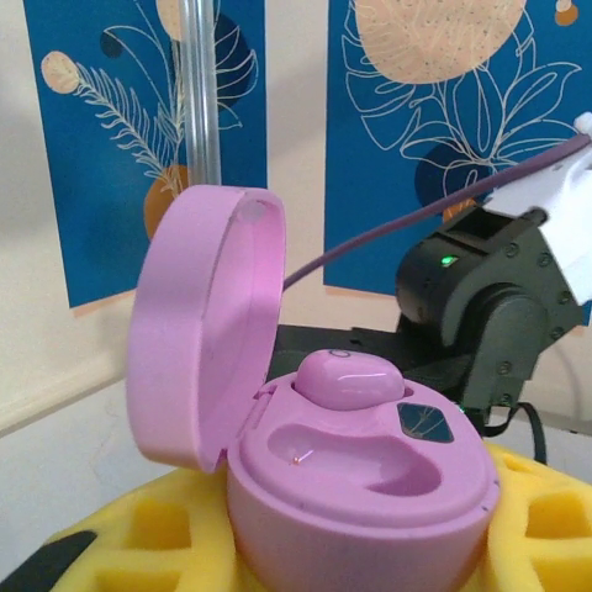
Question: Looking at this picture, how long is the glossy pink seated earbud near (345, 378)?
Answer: about 0.020 m

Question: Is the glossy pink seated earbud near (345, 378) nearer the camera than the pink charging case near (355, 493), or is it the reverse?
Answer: the pink charging case

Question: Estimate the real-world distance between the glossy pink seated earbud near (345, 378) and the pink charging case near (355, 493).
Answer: about 0.027 m

